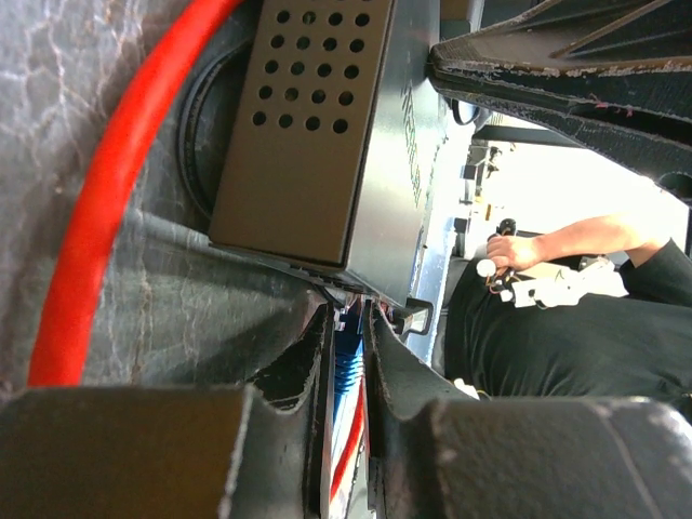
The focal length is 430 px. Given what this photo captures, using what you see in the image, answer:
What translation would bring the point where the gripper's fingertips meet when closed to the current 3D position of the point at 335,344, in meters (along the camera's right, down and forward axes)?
(-0.004, 0.010, -0.005)

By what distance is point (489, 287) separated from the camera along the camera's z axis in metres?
0.978

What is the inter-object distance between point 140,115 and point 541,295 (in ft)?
3.199

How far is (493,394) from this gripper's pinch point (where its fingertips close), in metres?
0.883

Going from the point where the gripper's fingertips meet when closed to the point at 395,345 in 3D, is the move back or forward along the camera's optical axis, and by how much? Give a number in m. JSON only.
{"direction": "back", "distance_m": 0.045}

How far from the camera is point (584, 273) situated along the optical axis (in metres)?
0.974

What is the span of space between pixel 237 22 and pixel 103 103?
0.131 feet

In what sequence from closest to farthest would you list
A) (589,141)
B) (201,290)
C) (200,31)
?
(200,31)
(201,290)
(589,141)

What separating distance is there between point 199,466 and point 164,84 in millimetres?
59

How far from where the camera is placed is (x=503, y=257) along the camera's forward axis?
992mm

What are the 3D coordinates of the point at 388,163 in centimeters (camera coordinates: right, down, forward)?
(0.9, -2.3, 10.1)

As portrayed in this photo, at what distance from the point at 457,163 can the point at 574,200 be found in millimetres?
4032

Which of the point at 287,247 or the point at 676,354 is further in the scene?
the point at 676,354

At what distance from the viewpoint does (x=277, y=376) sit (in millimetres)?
85

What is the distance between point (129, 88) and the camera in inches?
2.54

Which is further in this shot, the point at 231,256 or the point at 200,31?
the point at 231,256

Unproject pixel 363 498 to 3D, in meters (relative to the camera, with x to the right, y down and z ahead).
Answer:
(0.010, 0.199, 0.351)

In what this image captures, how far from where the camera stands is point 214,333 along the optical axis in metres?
0.102

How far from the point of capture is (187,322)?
0.091 m

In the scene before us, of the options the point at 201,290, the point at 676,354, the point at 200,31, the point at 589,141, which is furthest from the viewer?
the point at 676,354

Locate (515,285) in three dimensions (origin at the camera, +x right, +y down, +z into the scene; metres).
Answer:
(0.369, 0.056, 0.955)

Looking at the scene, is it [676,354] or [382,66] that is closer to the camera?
[382,66]

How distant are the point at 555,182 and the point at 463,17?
4.583m

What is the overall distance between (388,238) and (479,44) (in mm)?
69

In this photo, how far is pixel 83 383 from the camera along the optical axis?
0.221ft

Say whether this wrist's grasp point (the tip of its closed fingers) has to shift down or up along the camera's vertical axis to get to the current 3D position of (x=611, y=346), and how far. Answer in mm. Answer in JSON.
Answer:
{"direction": "down", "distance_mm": 160}

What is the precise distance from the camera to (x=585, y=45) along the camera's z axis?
0.394ft
